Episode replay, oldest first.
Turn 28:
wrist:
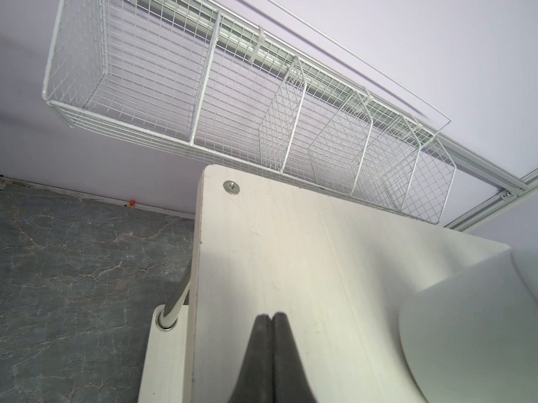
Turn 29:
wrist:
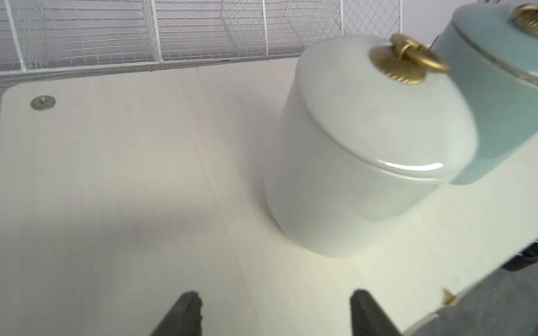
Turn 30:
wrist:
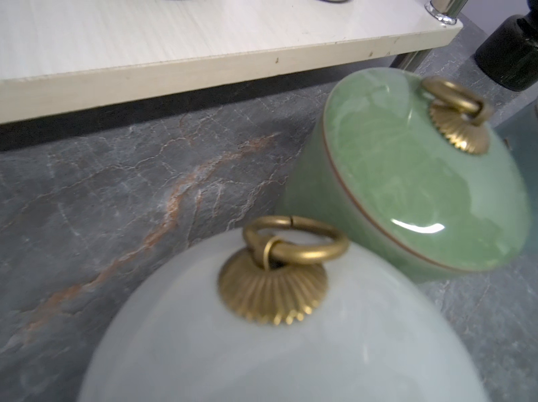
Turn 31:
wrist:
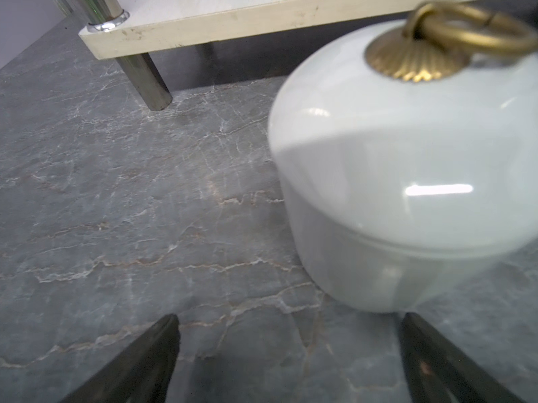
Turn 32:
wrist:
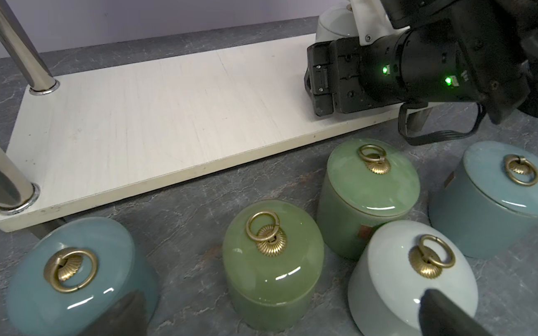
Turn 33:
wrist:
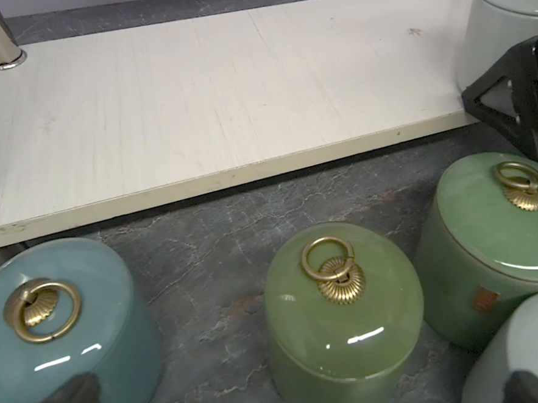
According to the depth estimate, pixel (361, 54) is three hundred forty millimetres from the camera.
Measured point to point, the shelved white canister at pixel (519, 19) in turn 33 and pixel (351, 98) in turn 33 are one hundred eighteen millimetres apart.
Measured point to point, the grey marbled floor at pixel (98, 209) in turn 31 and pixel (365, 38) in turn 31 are one hundred eighty-seven millimetres apart.
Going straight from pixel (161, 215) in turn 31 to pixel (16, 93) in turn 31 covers three hundred fifteen millimetres.
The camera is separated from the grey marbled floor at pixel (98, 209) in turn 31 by one hundred sixty-eight millimetres.
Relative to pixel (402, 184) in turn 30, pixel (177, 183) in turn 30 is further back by seventy-five millimetres.
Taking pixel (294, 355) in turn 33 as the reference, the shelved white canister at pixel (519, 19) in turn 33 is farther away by forty-five millimetres.
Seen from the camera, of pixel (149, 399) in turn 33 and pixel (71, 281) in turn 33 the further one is pixel (149, 399) in turn 33.
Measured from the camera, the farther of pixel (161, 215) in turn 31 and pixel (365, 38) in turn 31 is pixel (161, 215) in turn 31.
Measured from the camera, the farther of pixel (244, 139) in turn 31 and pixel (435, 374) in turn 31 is pixel (244, 139) in turn 31.
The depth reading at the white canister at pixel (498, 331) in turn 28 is one hundred two millimetres.
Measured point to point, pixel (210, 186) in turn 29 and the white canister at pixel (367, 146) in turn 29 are ninety-five millimetres apart.
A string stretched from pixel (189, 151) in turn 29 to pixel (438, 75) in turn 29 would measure one hundred thirty-one millimetres.
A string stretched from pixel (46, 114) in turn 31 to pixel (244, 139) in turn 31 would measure two hundred thirty-five millimetres.
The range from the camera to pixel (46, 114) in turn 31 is two hundred fifty-six millimetres.
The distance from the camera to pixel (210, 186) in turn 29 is one hundred sixty-three millimetres.
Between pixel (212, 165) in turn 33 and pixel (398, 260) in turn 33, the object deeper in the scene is pixel (212, 165) in turn 33.
